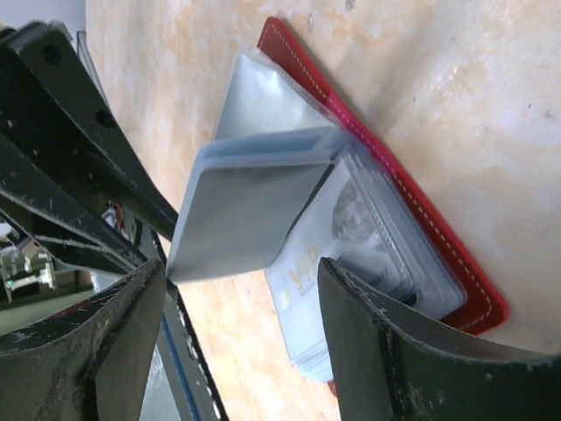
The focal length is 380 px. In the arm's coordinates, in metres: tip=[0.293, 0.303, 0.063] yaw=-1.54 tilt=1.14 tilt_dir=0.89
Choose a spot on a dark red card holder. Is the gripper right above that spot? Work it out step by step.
Dark red card holder: pixel (482, 313)
Where the gripper would land: (306, 251)
Offset right in the image ≈ 0.069 m
Offset up in the image ≈ -0.001 m
Image right, in the arm's axes = (cos(yaw), sin(yaw)) = (cos(-1.54), sin(-1.54)) = (0.031, -1.000)
Image up, in the arm's axes = (-sin(yaw), cos(yaw)) = (1.000, 0.031)
Move = offset right × image right + offset up × image up = 0.069 × (0.031, -1.000) + (-0.001) × (1.000, 0.031) = (0.001, -0.069) m
New position = tip + move = (0.293, 0.303) + (0.001, -0.069) = (0.294, 0.234) m
Distance to move = √(0.001² + (-0.069)²) = 0.069 m
Lined up (within 0.02 m)? 0.069 ≥ 0.02, so no
